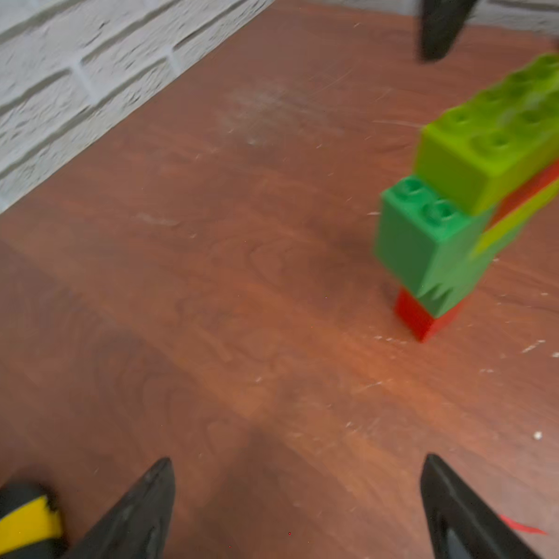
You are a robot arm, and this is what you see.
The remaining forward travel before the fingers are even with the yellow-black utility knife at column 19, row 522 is 4.4 cm.
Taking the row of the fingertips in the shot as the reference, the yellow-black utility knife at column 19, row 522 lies below it.
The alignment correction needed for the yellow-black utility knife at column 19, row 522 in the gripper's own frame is 16.7 cm left and 11.2 cm down.
